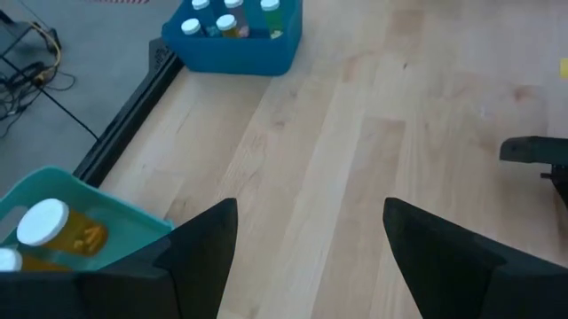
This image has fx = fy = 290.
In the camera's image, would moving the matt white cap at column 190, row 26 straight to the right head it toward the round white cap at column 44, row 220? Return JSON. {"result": "no"}
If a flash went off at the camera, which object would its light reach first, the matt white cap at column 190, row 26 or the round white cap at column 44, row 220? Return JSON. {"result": "the round white cap"}
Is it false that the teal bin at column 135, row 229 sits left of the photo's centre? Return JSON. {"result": "no"}
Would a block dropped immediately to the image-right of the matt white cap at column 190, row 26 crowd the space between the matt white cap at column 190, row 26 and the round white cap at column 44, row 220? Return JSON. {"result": "no"}
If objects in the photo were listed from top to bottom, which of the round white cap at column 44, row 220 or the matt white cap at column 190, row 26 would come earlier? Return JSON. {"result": "the matt white cap"}
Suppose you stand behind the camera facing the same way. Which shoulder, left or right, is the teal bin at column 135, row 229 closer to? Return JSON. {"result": "left"}
